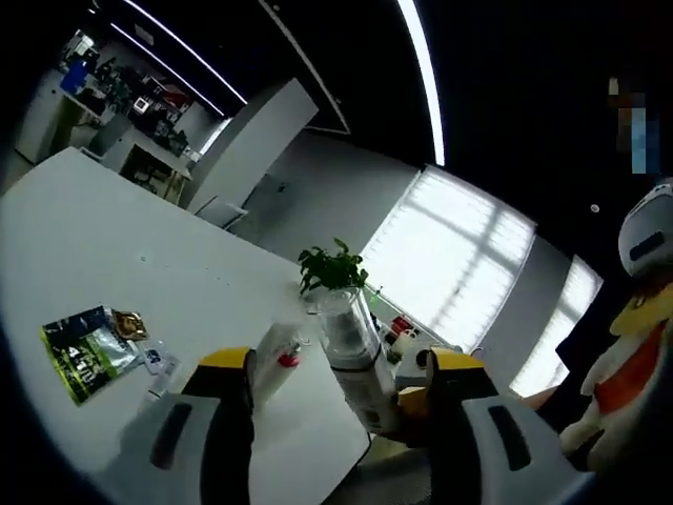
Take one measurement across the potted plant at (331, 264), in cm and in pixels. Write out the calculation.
Real size ~ 33.5 cm
Edge pixels: (300, 267), (361, 262)
Size in the image = sqrt((361 - 300)**2 + (267 - 262)**2) = 61 px
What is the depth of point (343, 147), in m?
3.377
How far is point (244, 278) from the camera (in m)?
0.785
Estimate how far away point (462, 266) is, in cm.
227.9
